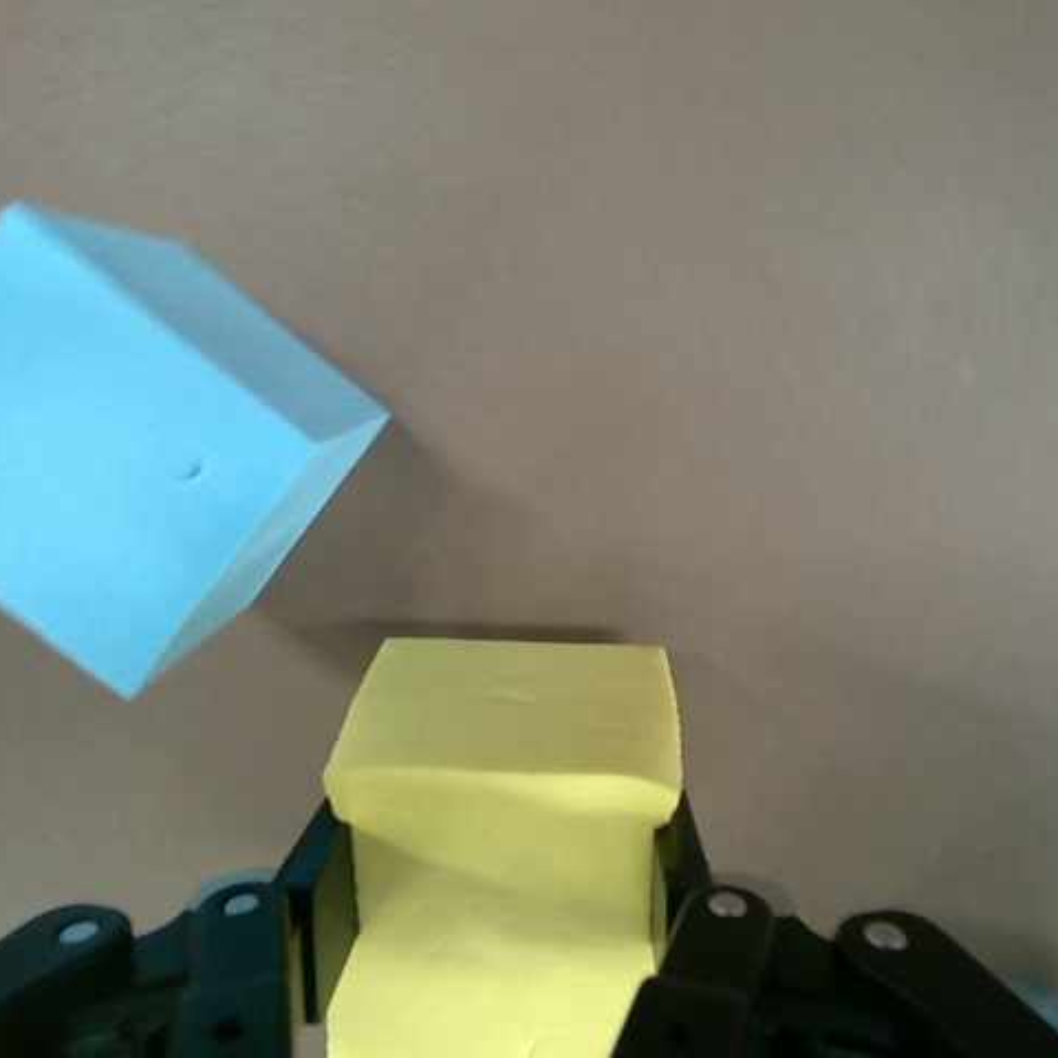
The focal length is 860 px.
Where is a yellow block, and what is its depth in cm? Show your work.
Position in the image: (501, 776)
Edge pixels: (355, 848), (651, 848)
Apparent size = 651 - 355 = 296 px
Actual size ≈ 4.9 cm
Distance from the camera = focal length · actual size / apparent size = 860 · 4.9 / 296 = 14.2 cm
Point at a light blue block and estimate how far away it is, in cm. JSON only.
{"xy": [109, 446], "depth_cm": 14.2}
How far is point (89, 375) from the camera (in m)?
0.139
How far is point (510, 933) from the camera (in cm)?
14.6
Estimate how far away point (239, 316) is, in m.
0.175
